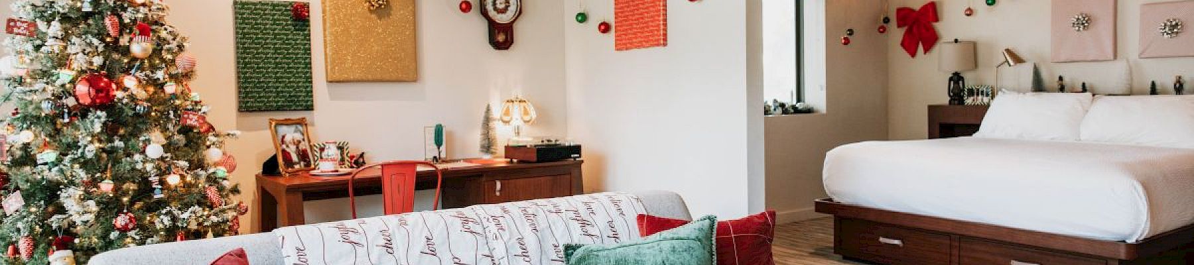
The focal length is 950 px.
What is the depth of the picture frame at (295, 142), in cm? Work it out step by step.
Opposite edges: (287, 118), (299, 171)
Real size ≈ 29.5 cm
Size in the image = √((299 - 287)² + (171 - 118)²) = 54 px
Distance from the camera = focal length × real size / size in the image = 950 × 29.5 / 54 = 519.0 cm
